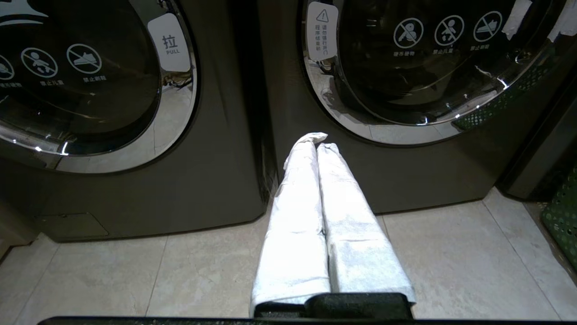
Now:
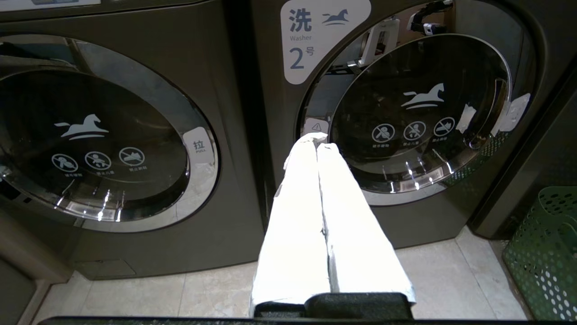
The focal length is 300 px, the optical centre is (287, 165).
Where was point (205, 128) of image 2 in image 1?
[177, 15]
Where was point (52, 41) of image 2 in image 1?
out of view
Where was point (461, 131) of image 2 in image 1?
[508, 36]
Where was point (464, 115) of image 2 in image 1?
[516, 9]
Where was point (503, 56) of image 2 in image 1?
out of view
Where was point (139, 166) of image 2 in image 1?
[96, 75]
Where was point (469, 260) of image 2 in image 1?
[501, 223]
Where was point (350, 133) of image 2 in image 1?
[365, 33]
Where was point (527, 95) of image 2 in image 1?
out of view
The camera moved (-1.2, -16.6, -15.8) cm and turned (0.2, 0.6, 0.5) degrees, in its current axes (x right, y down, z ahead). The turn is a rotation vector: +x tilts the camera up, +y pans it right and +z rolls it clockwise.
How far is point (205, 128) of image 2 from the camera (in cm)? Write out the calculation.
Same point in image 1: (177, 15)
Lens distortion: small
With the camera's turn undone = (177, 15) rotated by (-0.2, -0.6, -0.5) degrees = (172, 17)
Shift in y = 17 − 128 = -111 px
Pixels from centre = 17 − 165 = -148 px
Depth = (focal length × move down − pixels from centre × move ahead) ÷ shift = (300 × (-16.6) − (-148) × (-15.8)) ÷ (-111) = (-4980 − 2338.4) ÷ (-111) = -7318.4 ÷ (-111) = 65.9 cm
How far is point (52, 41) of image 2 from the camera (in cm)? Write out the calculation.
Same point in image 1: out of view, so can't triangulate
Estimated depth ≈ 49.6 cm
